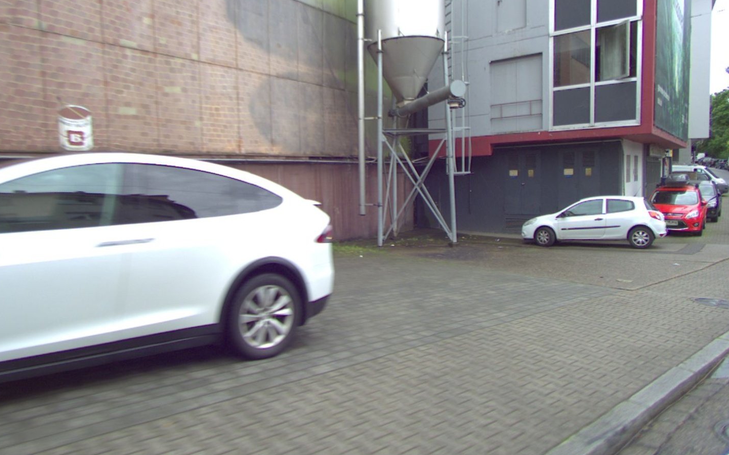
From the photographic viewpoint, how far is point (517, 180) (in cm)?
1960

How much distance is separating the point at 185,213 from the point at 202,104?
9.48 meters

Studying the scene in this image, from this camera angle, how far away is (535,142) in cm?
1898

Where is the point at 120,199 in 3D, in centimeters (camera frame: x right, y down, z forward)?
(-174, -19, 349)

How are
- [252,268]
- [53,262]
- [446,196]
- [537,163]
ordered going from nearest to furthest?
[53,262] < [252,268] < [537,163] < [446,196]

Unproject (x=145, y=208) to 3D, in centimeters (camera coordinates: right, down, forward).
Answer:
(-162, -13, 363)

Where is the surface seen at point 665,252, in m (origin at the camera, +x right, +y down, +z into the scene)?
(7.62, 0.59, 13.80)

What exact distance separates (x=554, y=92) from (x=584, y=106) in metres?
1.09

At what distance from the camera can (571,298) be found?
741 centimetres

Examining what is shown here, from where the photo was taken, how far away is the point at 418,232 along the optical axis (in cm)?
1981

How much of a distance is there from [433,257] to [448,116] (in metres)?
8.63

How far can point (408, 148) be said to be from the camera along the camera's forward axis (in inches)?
839

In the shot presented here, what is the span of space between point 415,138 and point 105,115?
13.6 meters

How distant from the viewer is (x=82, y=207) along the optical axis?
325cm

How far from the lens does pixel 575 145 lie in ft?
60.3

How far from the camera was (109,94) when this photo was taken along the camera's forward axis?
34.1ft

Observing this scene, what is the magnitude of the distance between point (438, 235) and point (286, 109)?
7.36 m

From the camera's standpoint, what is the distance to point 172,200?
146 inches

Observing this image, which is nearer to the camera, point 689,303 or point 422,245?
point 689,303

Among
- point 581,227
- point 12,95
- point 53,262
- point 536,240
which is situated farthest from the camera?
point 536,240

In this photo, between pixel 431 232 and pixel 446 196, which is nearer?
pixel 431 232

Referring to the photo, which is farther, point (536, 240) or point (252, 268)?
point (536, 240)

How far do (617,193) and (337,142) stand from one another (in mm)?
8659
